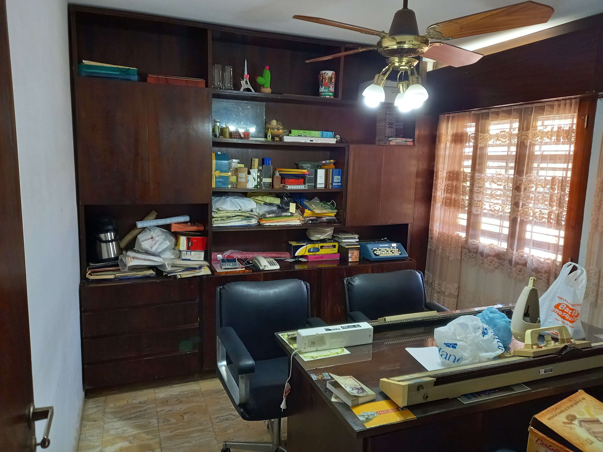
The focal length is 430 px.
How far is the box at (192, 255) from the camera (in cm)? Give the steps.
Edge pixels: (180, 255), (204, 255)
True size ≈ 17.1 cm
Apparent size = 204 - 180 = 24 px
Depth = focal length · true size / apparent size = 430 · 17.1 / 24 = 306.4 cm
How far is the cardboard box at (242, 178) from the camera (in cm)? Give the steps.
Edge pixels: (242, 167), (241, 188)
True size ≈ 15.7 cm
Apparent size = √((242 - 241)² + (188 - 167)²) = 21 px
Depth = focal length · true size / apparent size = 430 · 15.7 / 21 = 321.5 cm
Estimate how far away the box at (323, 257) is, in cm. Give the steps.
Edge pixels: (304, 258), (340, 256)
True size ≈ 29.0 cm
Apparent size = √((340 - 304)² + (258 - 256)²) = 36 px
Depth = focal length · true size / apparent size = 430 · 29.0 / 36 = 346.4 cm
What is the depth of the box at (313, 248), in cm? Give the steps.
Edge pixels: (287, 248), (338, 246)
True size ≈ 41.6 cm
Apparent size = √((338 - 287)² + (248 - 246)²) = 51 px
Depth = focal length · true size / apparent size = 430 · 41.6 / 51 = 350.7 cm
